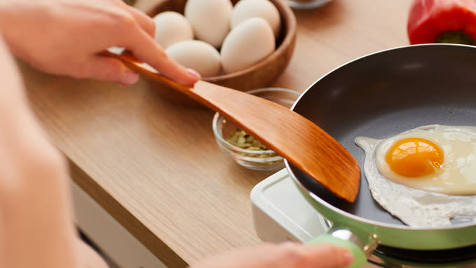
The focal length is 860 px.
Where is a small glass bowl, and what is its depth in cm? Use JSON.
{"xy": [251, 154], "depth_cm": 77.1}
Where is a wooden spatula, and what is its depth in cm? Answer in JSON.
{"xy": [273, 131], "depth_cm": 66.4}
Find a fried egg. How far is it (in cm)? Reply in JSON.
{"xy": [437, 174], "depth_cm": 68.6}
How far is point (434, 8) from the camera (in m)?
0.843
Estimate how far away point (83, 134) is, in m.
0.859
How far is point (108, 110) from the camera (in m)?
0.884
